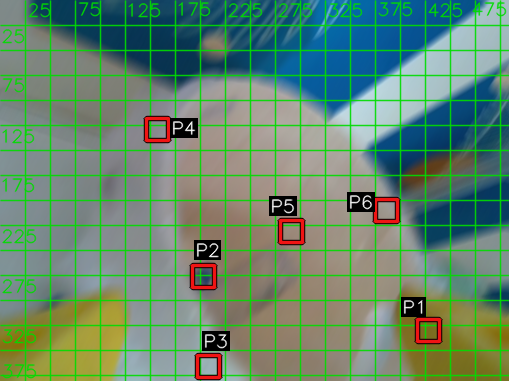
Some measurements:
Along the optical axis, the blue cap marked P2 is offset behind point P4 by 28.2 cm.
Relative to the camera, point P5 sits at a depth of 39.6 cm.
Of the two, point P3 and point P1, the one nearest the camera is point P1.
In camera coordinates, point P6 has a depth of 32.4 cm.
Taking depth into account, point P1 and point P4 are 15.5 cm apart.
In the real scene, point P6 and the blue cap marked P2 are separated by 27.2 cm, point to point.
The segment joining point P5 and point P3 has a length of 27.4 cm.
